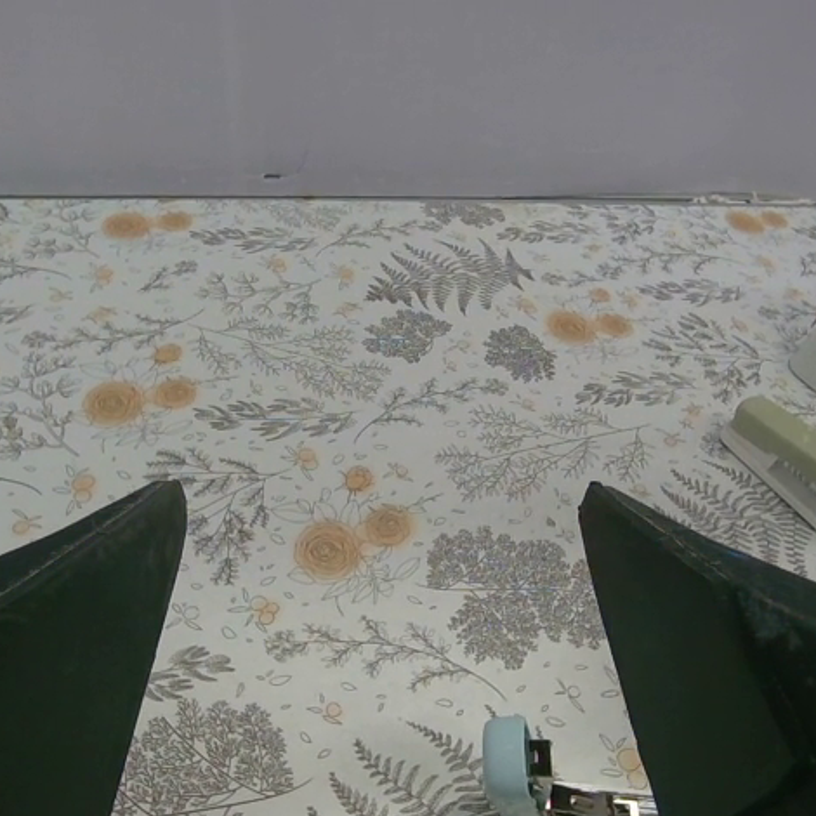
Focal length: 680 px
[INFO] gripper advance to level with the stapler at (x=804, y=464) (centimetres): 18.2
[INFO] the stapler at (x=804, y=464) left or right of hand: right
